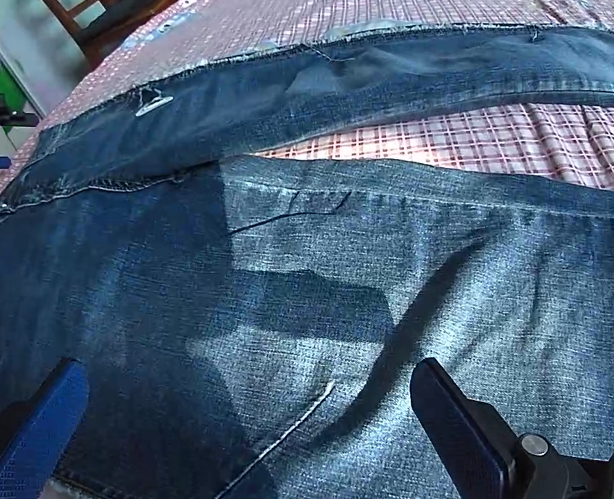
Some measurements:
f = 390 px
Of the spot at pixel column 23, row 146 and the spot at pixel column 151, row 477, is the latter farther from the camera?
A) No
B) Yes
A)
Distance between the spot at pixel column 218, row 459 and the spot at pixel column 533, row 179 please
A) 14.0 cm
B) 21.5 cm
B)
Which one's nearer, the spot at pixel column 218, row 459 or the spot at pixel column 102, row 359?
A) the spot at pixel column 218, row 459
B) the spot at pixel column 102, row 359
A)
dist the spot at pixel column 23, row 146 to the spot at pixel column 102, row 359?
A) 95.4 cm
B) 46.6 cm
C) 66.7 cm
B)
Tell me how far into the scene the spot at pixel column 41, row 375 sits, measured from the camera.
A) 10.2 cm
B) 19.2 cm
B)
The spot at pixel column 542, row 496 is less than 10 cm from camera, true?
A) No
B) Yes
B)
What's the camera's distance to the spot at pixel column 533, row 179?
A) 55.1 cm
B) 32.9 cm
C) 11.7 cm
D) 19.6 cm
D)
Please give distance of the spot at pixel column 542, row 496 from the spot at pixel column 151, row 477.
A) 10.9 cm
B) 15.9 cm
B)
